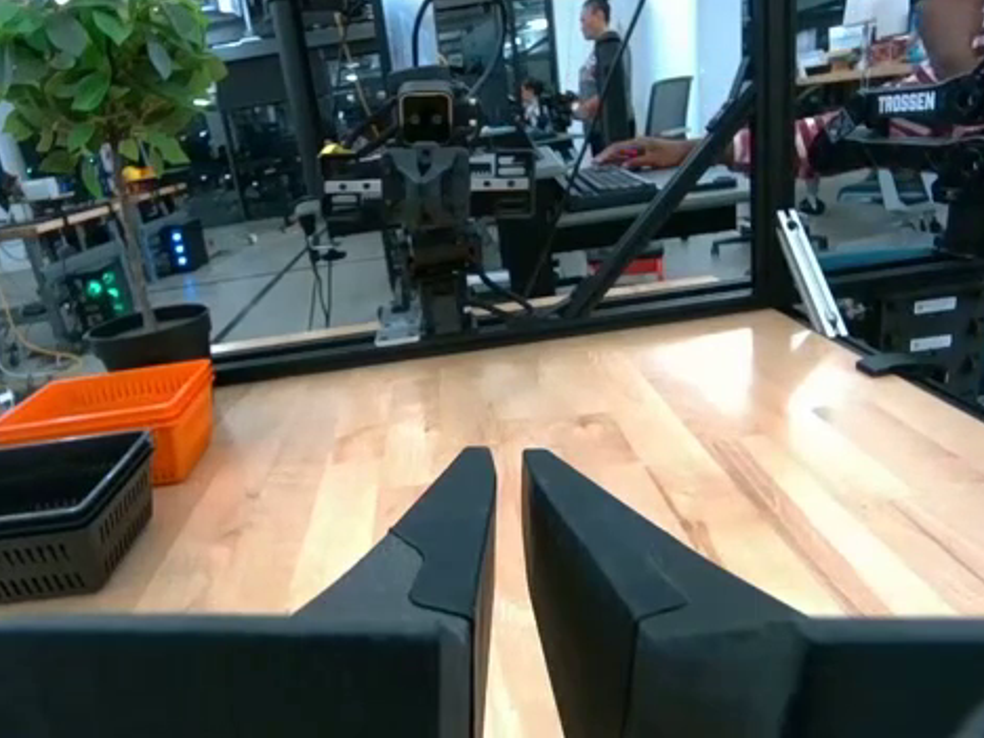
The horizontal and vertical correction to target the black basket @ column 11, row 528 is 0.26 m left and 0.17 m down.
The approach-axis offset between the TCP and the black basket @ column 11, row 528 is 0.24 m.
